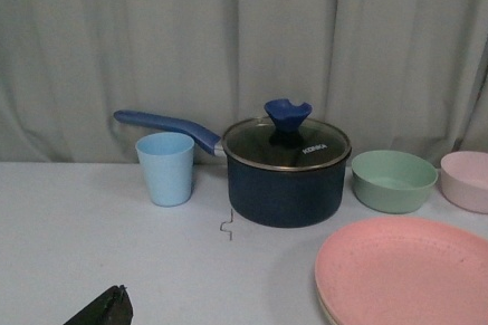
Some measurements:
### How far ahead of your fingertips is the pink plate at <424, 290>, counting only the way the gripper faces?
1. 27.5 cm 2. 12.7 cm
1

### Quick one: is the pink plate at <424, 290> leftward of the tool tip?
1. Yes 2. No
2

